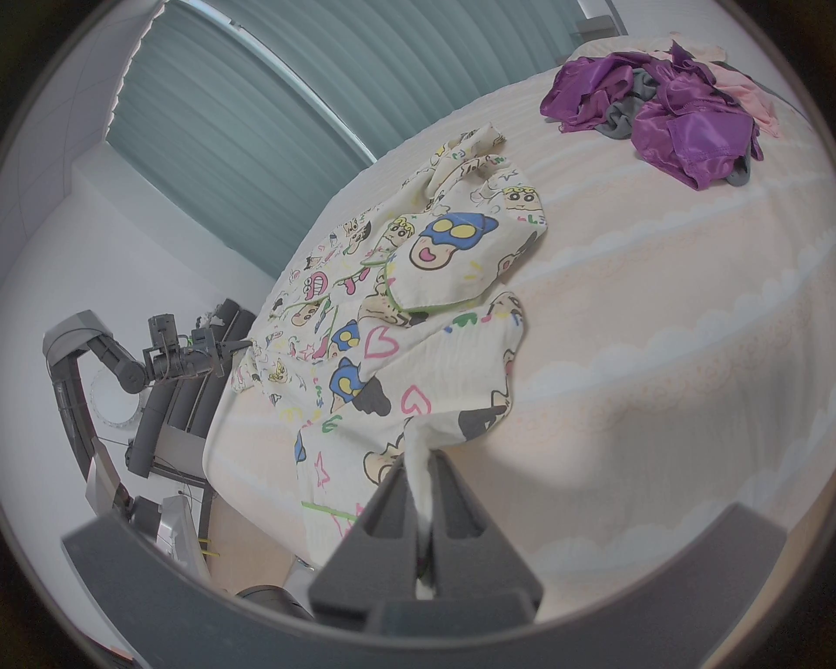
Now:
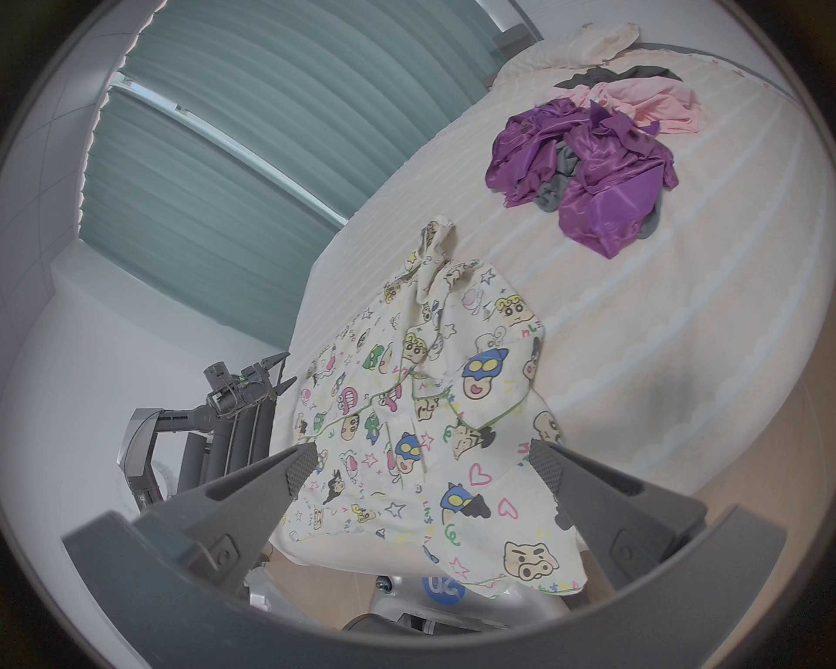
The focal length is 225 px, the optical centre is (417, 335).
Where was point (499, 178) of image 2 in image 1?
[558, 102]
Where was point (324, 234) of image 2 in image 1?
[350, 171]
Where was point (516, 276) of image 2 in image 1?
[564, 186]
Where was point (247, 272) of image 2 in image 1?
[264, 197]
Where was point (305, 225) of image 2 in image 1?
[334, 159]
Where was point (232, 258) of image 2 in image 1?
[252, 179]
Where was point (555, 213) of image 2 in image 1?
[624, 141]
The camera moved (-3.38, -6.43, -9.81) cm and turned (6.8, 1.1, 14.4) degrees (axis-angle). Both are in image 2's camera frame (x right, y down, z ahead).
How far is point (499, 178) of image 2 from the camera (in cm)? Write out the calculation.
In image 1: (558, 102)
Lens distortion: too large to triangulate
Depth by eye ≈ 32.1 cm
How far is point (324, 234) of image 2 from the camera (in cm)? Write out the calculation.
In image 1: (350, 171)
Lens distortion: too large to triangulate
Depth by eye ≈ 156.9 cm
